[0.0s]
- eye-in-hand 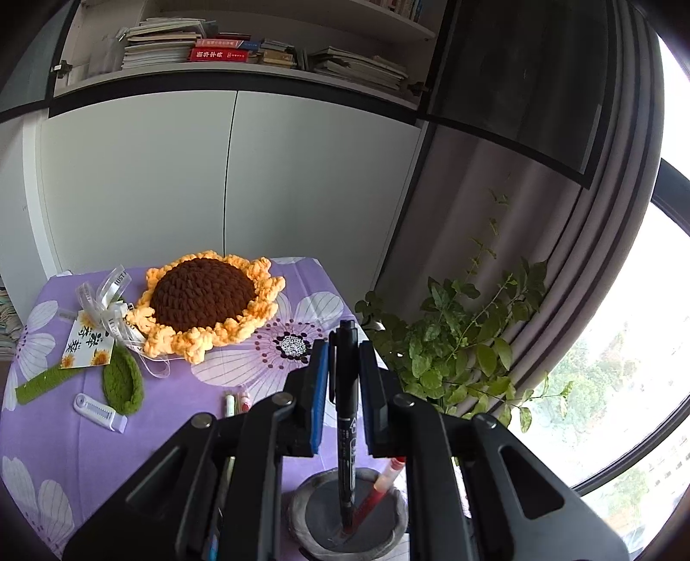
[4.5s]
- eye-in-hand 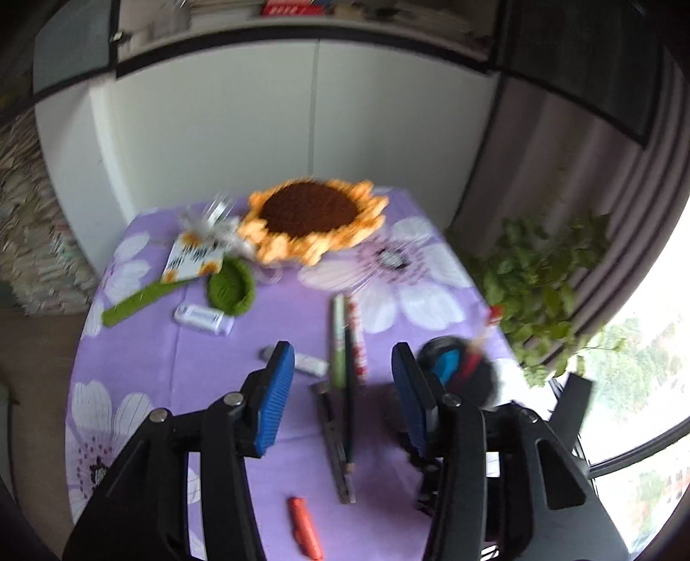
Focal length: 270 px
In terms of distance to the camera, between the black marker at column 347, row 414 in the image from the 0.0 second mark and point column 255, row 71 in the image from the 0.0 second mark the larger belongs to point column 255, row 71 in the image from the 0.0 second mark.
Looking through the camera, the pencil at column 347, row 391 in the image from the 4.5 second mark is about 24 cm away.
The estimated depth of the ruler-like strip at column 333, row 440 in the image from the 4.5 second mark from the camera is 21 cm.
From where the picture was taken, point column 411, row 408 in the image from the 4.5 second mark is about 8 cm away.
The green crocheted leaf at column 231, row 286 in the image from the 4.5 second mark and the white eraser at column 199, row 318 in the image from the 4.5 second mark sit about 6 cm from each other.
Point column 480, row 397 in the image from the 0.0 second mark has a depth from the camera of 53 cm.
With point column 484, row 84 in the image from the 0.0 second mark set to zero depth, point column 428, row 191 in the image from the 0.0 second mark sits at 31 cm.
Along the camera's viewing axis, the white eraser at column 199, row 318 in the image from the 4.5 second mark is 27 cm out.
